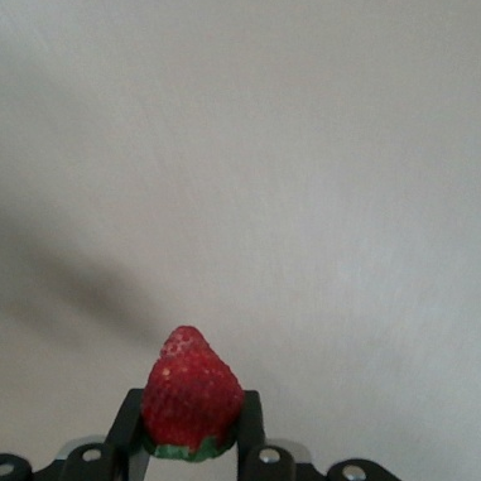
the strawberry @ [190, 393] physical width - 3 centimeters
